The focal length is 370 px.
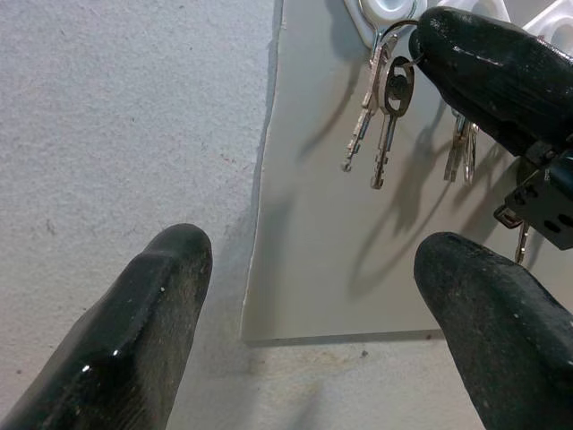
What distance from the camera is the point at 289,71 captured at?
18.0 centimetres

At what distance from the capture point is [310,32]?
0.176 meters

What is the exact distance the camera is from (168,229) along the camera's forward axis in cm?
9.8

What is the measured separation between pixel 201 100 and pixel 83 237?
0.290ft

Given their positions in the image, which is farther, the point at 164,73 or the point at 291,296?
the point at 291,296

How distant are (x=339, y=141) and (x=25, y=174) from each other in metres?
0.151

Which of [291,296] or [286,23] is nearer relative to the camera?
[286,23]

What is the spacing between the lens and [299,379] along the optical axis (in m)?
0.245

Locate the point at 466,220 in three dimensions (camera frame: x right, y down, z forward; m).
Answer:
(0.116, 0.002, 0.239)

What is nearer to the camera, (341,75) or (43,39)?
(43,39)

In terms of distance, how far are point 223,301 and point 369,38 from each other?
0.532 ft

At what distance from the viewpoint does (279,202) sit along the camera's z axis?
0.199 metres

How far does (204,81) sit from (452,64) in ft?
0.353

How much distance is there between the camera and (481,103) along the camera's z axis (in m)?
0.139

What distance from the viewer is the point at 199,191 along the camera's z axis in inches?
7.33

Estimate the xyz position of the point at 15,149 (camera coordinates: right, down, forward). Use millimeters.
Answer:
(-120, -30, 157)

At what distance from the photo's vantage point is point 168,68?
6.49 inches

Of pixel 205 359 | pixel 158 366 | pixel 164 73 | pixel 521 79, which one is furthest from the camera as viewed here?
pixel 205 359

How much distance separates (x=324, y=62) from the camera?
18.3 centimetres

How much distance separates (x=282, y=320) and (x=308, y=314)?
17 mm

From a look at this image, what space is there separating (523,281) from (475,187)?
182 millimetres

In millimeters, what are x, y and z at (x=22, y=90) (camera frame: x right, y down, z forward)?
(-112, -53, 150)

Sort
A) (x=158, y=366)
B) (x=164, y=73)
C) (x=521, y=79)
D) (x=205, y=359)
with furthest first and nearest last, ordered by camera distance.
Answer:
(x=205, y=359) → (x=164, y=73) → (x=521, y=79) → (x=158, y=366)
